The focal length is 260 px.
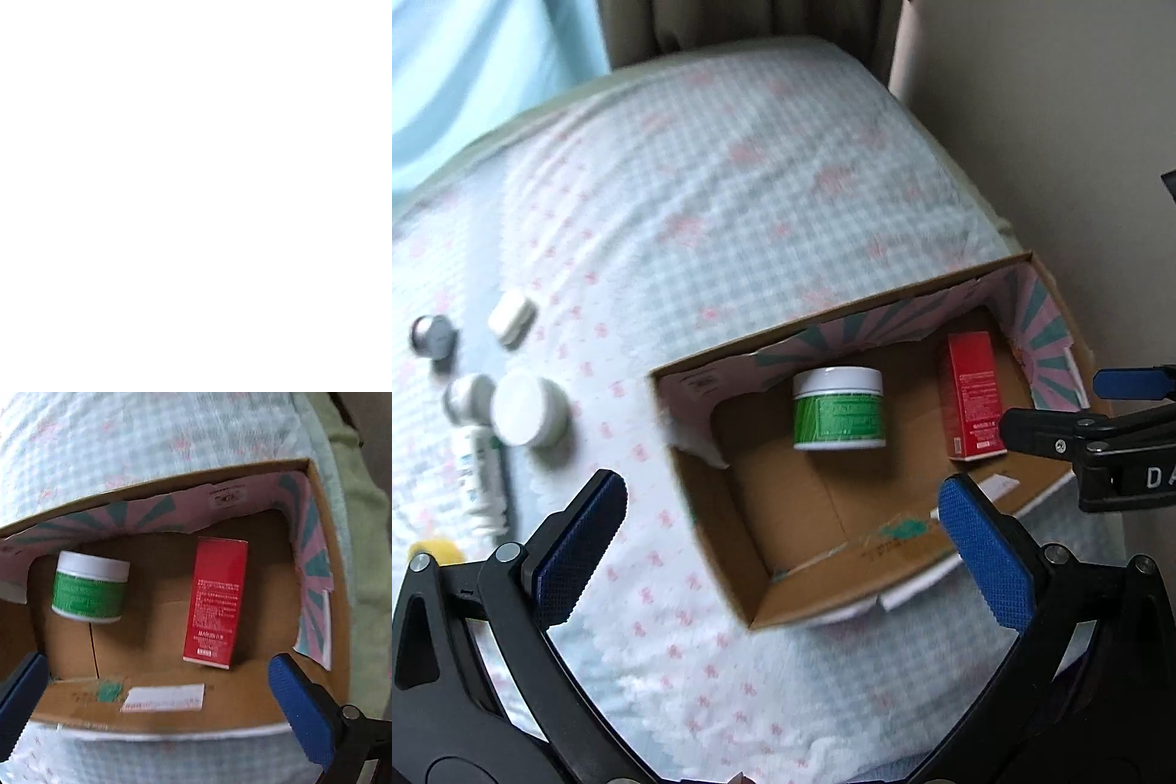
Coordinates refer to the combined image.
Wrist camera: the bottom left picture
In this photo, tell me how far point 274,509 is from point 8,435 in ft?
1.294

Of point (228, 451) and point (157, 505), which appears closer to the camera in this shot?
point (157, 505)

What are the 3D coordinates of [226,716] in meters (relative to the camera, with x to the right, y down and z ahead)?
(0.023, 0.088, 0.163)

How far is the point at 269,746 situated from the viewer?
242 mm

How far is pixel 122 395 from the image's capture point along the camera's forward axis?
251 millimetres

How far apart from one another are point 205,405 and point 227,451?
6.7 cm

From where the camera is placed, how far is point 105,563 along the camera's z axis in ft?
0.662

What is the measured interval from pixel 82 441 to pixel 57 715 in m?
0.302

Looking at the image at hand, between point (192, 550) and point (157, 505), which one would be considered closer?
point (157, 505)

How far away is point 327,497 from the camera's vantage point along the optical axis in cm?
22.8

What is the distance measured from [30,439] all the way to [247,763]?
0.502 meters

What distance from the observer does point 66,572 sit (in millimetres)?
199

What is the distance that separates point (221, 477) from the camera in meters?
0.157

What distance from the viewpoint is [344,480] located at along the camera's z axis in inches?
9.05

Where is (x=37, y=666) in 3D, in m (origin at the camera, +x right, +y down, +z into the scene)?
(-0.062, 0.032, 0.087)

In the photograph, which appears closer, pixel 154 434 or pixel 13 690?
pixel 13 690

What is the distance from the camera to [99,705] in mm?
192
